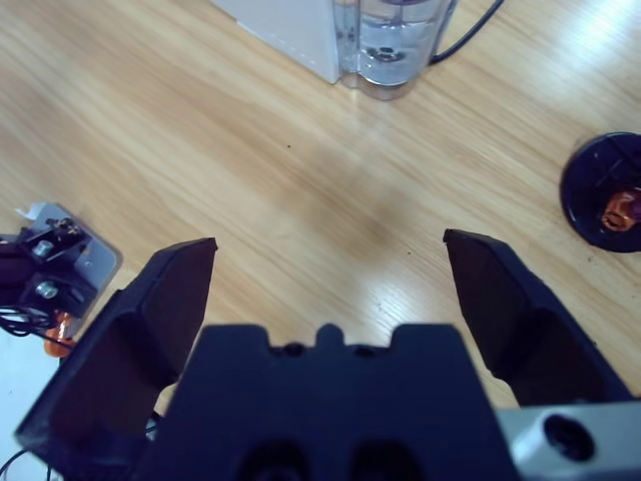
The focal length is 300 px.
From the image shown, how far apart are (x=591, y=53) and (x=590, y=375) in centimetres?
36.5

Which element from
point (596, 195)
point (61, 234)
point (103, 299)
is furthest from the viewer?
point (103, 299)

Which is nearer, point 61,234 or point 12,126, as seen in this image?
point 61,234

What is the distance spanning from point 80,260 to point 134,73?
20.9 cm

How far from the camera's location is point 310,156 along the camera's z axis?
0.299m

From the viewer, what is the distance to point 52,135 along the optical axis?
1.073 ft

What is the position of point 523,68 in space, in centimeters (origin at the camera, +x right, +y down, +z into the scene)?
(18.6, -17.7, 28.0)

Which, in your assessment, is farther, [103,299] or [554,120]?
[103,299]

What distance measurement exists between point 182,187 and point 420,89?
25.9cm

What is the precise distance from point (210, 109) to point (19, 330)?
28.4cm

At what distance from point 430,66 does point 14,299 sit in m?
0.448

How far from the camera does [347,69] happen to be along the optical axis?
0.272 m

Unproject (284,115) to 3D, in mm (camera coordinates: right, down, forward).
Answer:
(-45, -141, 302)

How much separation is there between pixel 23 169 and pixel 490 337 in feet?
1.581

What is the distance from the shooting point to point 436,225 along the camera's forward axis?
28.6 centimetres

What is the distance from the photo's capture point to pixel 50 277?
28.1 centimetres

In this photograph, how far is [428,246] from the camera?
0.286 m

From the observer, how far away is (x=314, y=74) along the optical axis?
29.9 cm

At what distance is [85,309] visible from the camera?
30.6 cm

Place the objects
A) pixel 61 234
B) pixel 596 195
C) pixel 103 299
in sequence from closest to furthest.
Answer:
pixel 596 195
pixel 61 234
pixel 103 299

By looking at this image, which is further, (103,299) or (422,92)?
(103,299)

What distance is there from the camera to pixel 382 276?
0.951ft

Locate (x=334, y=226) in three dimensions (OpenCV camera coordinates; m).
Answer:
(0.005, -0.027, 0.295)
